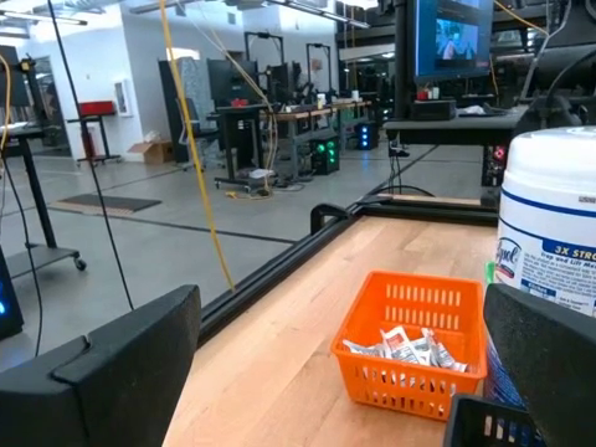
Q1. Compute the norm of the vector from the spot at [385, 20] to the spot at [122, 76]. I need it in feet. No need to be exact.
A1. 11 feet

Q2. Please tell me the depth of the spot at [122, 76] as seen from the camera. I need it in feet. No need to be exact.
A2. 16 feet

Q3. Roughly how far is the spot at [107, 108] from the spot at [193, 425] in the actual scene? I need it in feet. No need to be exact.
A3. 18 feet

